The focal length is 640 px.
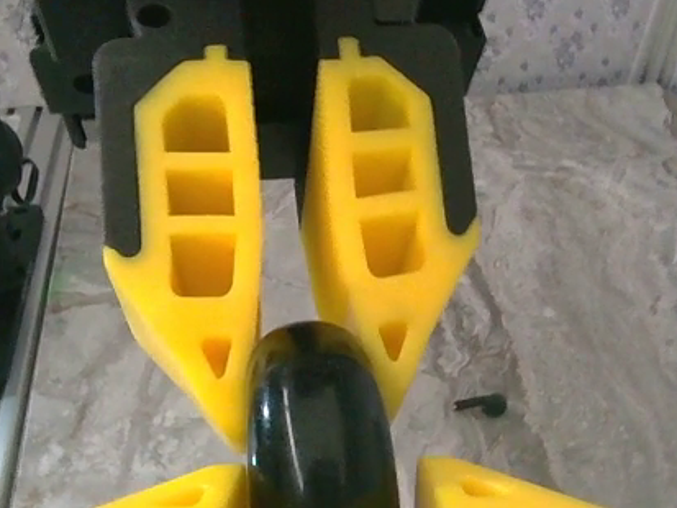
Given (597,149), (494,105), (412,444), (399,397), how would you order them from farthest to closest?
(494,105)
(597,149)
(412,444)
(399,397)

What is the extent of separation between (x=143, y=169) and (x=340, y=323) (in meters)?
0.042

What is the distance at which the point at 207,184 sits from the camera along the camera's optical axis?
10.7cm

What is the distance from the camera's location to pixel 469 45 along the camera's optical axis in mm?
147

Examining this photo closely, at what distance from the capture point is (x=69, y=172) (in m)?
0.610

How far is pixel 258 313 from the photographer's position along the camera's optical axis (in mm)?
103

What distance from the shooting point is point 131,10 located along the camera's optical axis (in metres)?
0.112

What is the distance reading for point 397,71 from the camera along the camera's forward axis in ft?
0.378

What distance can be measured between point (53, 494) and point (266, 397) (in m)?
0.322

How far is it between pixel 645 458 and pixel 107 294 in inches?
15.01

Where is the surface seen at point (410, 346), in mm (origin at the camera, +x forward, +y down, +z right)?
(105, 15, 12)

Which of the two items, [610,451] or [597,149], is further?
[597,149]

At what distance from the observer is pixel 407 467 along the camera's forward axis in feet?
1.224

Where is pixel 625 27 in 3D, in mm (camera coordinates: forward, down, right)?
(816, -290, 366)

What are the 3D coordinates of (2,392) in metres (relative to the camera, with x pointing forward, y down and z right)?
(0.407, 0.089, -0.217)

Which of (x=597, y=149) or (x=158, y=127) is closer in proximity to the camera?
(x=158, y=127)

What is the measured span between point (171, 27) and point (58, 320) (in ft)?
1.298

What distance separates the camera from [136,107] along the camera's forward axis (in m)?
0.105

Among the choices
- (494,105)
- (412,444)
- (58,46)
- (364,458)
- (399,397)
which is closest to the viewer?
(364,458)

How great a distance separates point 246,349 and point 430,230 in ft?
0.120

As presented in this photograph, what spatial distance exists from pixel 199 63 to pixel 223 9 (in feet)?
0.045

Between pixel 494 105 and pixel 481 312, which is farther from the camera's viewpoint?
pixel 494 105

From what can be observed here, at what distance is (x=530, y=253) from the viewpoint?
21.07 inches
